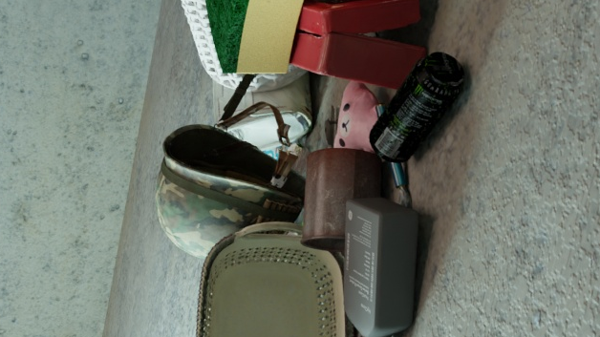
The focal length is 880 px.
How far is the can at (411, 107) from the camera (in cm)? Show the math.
Endpoints: (454, 57), (381, 159)
Actual span ≈ 12.8 cm
Span in pixels = sqrt((454 - 381)^2 + (159 - 57)^2) = 125 px
Distance from the camera = focal length * actual span / span in pixels = 880 * 12.8 / 125 = 90.1 cm
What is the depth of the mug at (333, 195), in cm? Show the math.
Endpoints: (341, 148), (341, 252)
Actual span ≈ 12.1 cm
Span in pixels = 252 - 148 = 104 px
Distance from the camera = focal length * actual span / span in pixels = 880 * 12.1 / 104 = 102.4 cm
